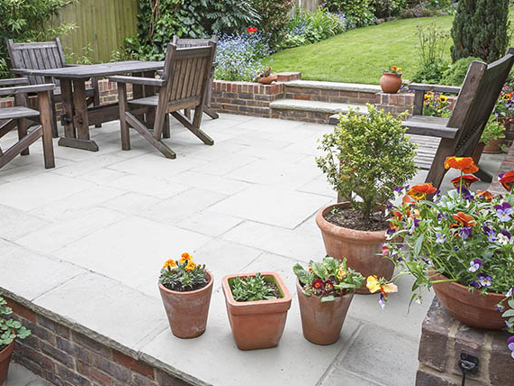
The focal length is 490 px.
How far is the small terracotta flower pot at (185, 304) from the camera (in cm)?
175.7
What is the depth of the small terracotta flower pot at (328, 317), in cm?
173.5
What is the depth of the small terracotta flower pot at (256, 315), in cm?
170.1
